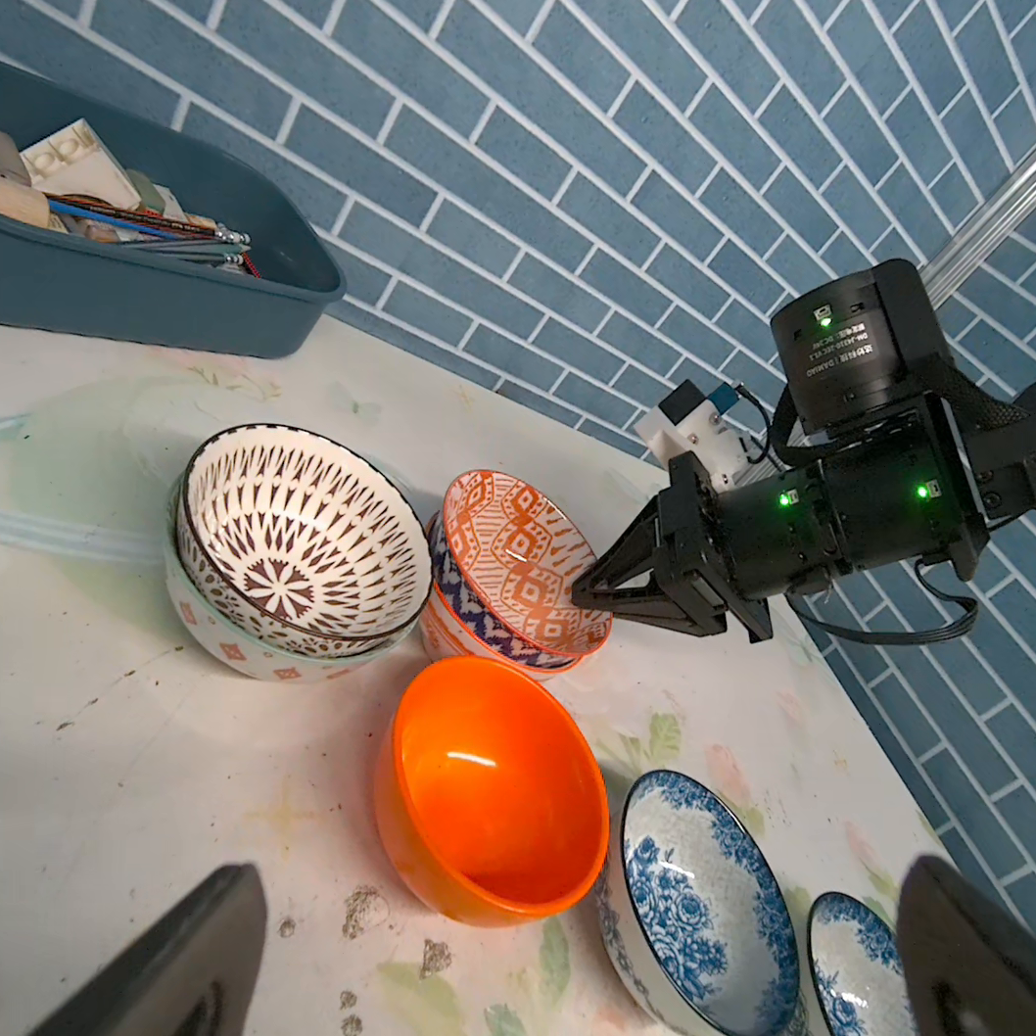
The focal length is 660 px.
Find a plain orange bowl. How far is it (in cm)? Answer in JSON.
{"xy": [491, 788], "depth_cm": 32.1}
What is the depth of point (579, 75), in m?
0.553
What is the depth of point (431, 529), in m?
0.360
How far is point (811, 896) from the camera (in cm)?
45.8
